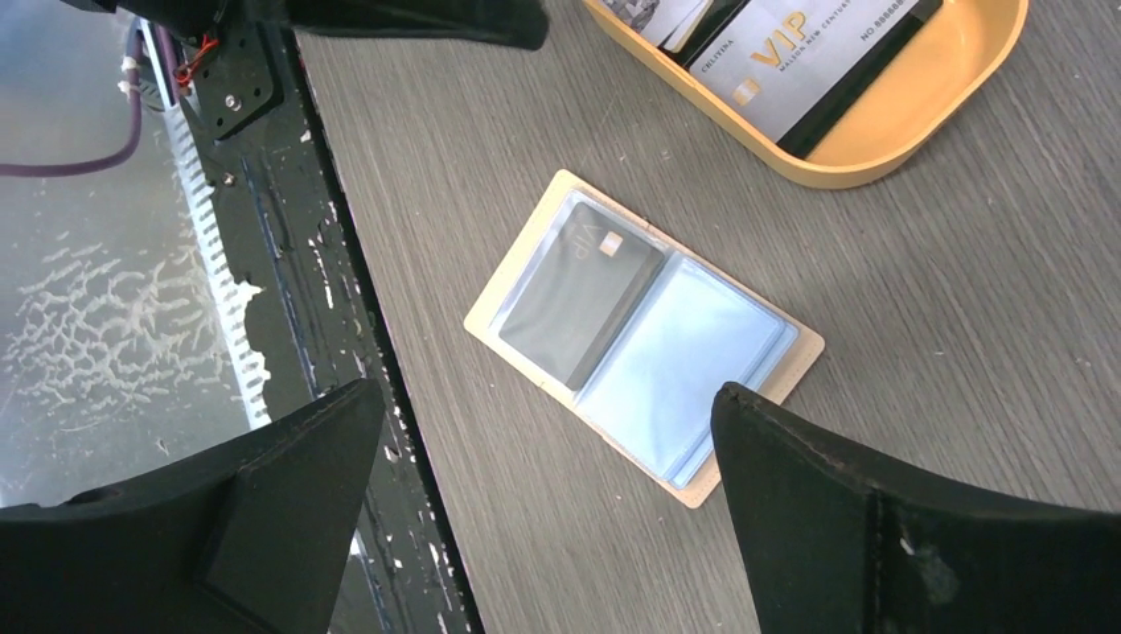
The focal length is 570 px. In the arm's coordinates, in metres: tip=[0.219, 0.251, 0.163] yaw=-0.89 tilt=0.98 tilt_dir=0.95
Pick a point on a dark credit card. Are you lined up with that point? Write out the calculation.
Dark credit card: at (582, 284)
Going straight down, the gripper lands at: (654, 375)
Gap right in the image ≈ -0.036 m
Gap up in the image ≈ 0.046 m
Image right, in the arm's axes = (cos(yaw), sin(yaw)) = (cos(-0.89), sin(-0.89)) = (0.629, -0.777)
Image up, in the arm's axes = (-sin(yaw), cos(yaw)) = (0.777, 0.629)
Move = gap right × image right + gap up × image up = -0.036 × (0.629, -0.777) + 0.046 × (0.777, 0.629) = (0.013, 0.057) m
Target = tip + move = (0.219, 0.251) + (0.013, 0.057) = (0.232, 0.308) m
Length of the move = √(0.013² + 0.057²) = 0.058 m
Lined up (within 0.02 m)? 0.058 ≥ 0.02, so no
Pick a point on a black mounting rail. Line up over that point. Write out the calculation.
Black mounting rail: at (265, 264)
Going straight down, the gripper lands at: (654, 375)
Gap right in the image ≈ -0.270 m
Gap up in the image ≈ 0.073 m
Image right, in the arm's axes = (cos(yaw), sin(yaw)) = (cos(-0.89), sin(-0.89)) = (0.629, -0.777)
Image up, in the arm's axes = (-sin(yaw), cos(yaw)) = (0.777, 0.629)
Move = gap right × image right + gap up × image up = -0.270 × (0.629, -0.777) + 0.073 × (0.777, 0.629) = (-0.113, 0.256) m
Target = tip + move = (0.219, 0.251) + (-0.113, 0.256) = (0.106, 0.507) m
Length of the move = √((-0.113)² + 0.256²) = 0.280 m
Lined up before moving (within 0.02 m)? 0.280 ≥ 0.02, so no
